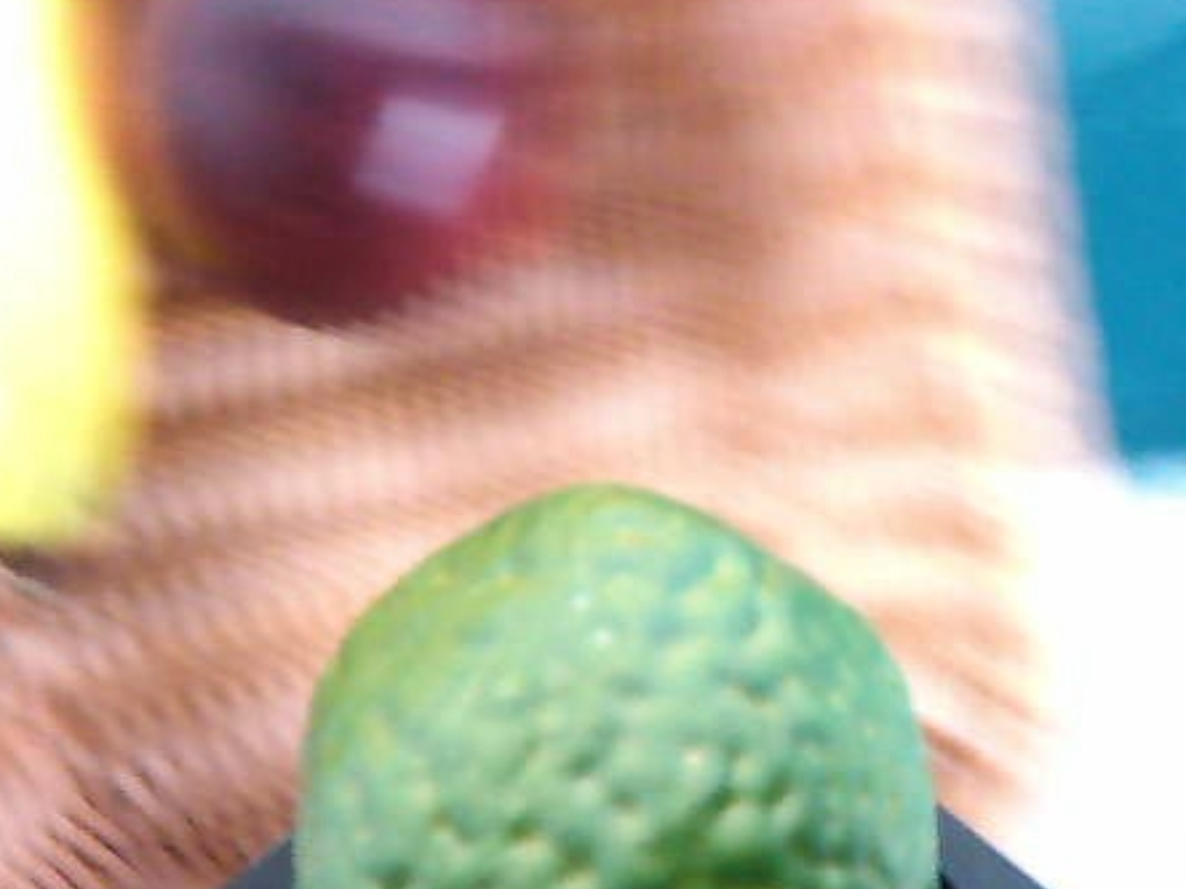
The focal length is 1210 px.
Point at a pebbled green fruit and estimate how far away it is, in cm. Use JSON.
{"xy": [621, 834], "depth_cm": 7.5}
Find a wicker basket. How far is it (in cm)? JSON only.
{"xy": [792, 321], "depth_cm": 22.1}
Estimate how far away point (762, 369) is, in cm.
22.8
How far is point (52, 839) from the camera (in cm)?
20.6
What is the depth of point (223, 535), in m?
0.221
